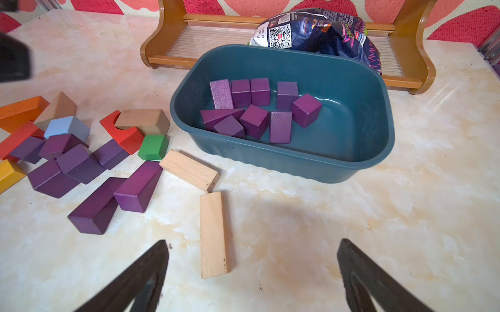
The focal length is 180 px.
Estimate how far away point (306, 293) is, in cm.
16.2
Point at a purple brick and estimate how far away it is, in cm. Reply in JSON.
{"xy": [91, 216], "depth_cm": 18.4}
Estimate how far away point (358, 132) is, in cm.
23.6
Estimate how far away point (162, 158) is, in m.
0.24
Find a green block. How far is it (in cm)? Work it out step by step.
Position in the image: (155, 143)
Edge pixels: (153, 135), (153, 160)
Span in pixels = 160 - 135 = 25 px
Real span ≈ 3.4 cm
Depth = focal length · real span / span in pixels = 180 · 3.4 / 25 = 24.5 cm
